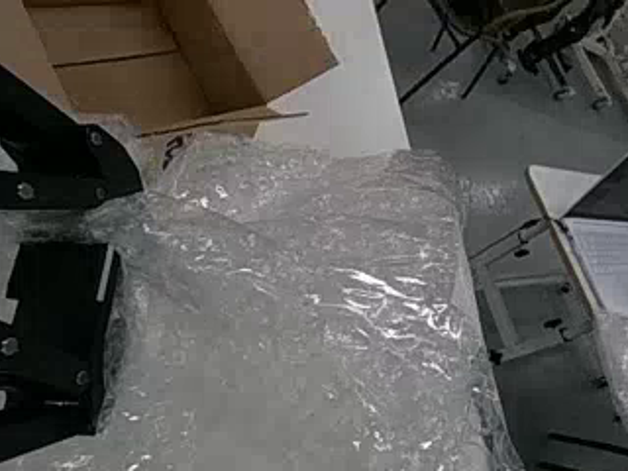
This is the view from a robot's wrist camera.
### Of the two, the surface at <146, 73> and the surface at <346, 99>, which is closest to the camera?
The surface at <146, 73>, I think.

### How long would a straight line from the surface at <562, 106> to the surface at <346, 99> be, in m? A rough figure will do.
Roughly 3.09 m.

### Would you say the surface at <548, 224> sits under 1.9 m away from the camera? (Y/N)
Y

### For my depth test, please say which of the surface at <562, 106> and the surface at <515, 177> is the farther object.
The surface at <562, 106> sits farther back.

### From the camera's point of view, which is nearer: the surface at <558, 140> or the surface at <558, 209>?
That's the surface at <558, 209>.

